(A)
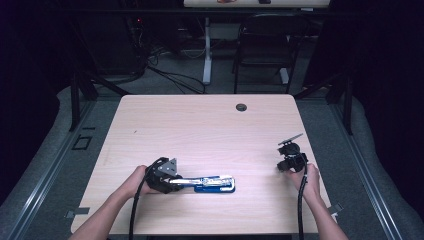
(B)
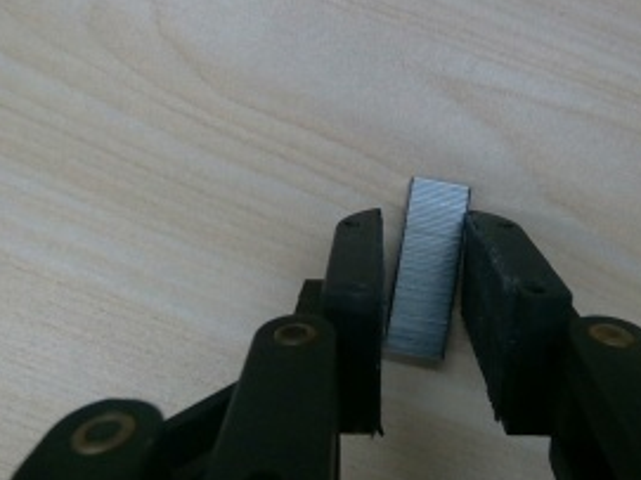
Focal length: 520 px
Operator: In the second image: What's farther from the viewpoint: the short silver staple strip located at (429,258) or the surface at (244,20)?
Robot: the surface at (244,20)
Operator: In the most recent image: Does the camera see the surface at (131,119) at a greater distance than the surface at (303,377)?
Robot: yes
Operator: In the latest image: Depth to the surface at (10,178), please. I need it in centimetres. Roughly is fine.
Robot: 12 cm
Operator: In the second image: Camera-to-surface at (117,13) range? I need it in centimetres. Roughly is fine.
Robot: 12 cm
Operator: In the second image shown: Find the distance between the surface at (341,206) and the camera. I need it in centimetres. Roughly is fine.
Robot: 11 cm
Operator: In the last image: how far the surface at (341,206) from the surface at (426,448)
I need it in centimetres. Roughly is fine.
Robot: 6 cm
